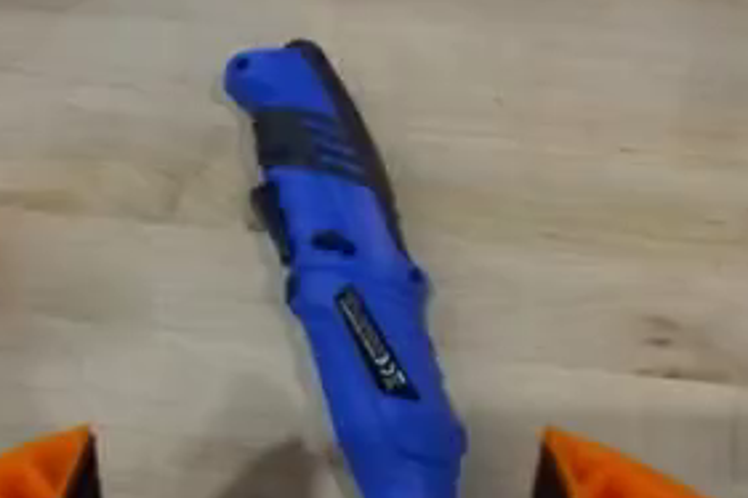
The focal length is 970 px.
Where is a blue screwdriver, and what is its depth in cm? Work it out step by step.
Location: (323, 201)
Endpoints: (304, 332), (429, 287)
Apparent size = √((429 − 304)² + (332 − 287)²) = 133 px
Real size ≈ 5.3 cm
Distance from the camera = focal length × real size / apparent size = 970 × 5.3 / 133 = 38.7 cm
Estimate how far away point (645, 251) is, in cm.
41.6
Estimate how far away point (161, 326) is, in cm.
41.6
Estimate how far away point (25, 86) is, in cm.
42.8
